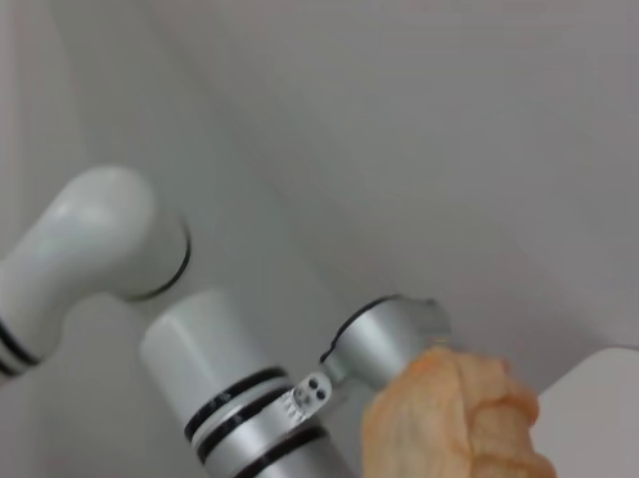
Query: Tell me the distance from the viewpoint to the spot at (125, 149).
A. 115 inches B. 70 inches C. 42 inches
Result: C. 42 inches
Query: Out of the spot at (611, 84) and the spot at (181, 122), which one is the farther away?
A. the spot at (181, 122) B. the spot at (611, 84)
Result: A. the spot at (181, 122)
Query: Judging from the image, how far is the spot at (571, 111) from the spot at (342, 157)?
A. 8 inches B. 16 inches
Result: B. 16 inches
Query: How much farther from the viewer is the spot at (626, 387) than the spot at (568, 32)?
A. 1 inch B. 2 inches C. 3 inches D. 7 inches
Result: D. 7 inches
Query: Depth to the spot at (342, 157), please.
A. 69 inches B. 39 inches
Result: B. 39 inches
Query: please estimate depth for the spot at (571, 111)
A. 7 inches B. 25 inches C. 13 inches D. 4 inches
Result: B. 25 inches
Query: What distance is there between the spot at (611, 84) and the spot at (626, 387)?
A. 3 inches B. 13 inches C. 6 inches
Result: B. 13 inches
